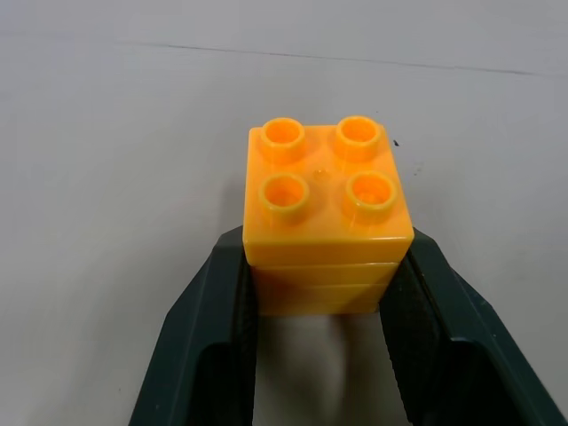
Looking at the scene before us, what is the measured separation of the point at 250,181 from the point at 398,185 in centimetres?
3.1

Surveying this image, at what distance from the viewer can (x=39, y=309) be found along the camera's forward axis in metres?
0.091

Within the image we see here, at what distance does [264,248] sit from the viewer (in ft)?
0.218

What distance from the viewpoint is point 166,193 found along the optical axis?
113mm

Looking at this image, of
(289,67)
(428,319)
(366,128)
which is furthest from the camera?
(289,67)

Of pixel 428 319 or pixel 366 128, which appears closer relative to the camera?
pixel 428 319

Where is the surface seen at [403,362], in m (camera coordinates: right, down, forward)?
(0.024, 0.030, 0.071)

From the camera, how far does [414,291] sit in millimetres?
65

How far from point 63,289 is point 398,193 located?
3.55 inches

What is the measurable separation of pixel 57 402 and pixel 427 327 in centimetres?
8.3

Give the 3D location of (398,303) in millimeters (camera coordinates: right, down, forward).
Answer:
(24, 19, 73)

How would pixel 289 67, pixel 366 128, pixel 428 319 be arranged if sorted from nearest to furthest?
pixel 428 319 → pixel 366 128 → pixel 289 67

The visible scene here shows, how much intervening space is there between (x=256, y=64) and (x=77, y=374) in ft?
0.448

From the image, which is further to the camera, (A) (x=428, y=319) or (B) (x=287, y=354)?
(B) (x=287, y=354)

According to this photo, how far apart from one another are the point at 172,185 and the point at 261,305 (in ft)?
0.170

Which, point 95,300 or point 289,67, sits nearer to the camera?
point 95,300

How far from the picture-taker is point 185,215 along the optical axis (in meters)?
0.109

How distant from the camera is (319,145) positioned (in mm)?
81

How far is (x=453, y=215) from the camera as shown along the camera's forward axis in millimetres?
108

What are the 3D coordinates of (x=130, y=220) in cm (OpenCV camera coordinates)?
(-4.7, 0.2, 10.7)

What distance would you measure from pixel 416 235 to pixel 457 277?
1.3cm

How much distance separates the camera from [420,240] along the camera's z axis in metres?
0.074

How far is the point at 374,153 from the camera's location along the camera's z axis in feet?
0.254
